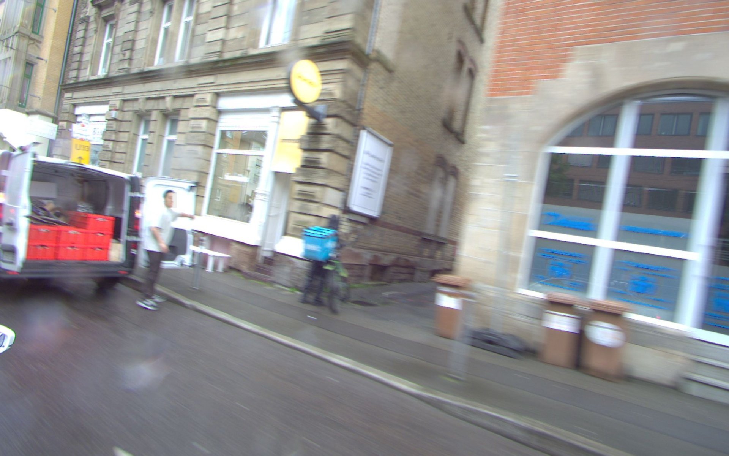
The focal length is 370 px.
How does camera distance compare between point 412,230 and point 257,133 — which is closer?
point 257,133

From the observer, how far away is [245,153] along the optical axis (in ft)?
31.5

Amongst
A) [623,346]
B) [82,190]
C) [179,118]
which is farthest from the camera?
[179,118]

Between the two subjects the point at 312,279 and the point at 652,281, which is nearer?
the point at 652,281

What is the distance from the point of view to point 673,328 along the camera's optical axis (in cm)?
471

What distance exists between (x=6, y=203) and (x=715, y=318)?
29.7 feet

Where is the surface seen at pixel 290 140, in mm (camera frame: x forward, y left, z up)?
(8558, 1733, 2159)

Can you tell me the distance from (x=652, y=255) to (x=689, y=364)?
1.35 meters

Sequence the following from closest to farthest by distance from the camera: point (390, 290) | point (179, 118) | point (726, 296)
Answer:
1. point (726, 296)
2. point (390, 290)
3. point (179, 118)

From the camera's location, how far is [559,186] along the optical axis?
32.1ft

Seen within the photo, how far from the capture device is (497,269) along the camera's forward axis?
19.1ft

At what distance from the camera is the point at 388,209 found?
32.6ft

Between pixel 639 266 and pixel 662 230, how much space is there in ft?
1.75

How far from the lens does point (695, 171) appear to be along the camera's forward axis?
8.96m

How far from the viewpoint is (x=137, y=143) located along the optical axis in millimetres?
12803

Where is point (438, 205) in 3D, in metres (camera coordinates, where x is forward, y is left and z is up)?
(12.63, -2.44, 1.05)

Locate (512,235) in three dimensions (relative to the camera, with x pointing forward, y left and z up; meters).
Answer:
(5.75, -2.24, 0.04)

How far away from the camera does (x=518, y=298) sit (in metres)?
5.58

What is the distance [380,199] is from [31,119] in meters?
14.9

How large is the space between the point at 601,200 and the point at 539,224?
4.99 meters

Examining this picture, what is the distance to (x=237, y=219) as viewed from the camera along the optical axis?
10.2m

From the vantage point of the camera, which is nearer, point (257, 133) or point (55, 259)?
point (55, 259)

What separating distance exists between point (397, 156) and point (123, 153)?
9.47m
